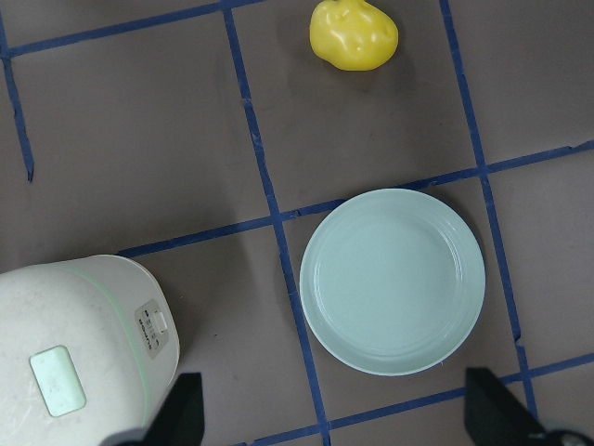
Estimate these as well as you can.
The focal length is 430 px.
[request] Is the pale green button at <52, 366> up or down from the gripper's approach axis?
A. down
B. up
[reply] A
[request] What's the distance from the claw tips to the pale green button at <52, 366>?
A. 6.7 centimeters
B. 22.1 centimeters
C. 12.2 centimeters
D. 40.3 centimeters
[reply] B
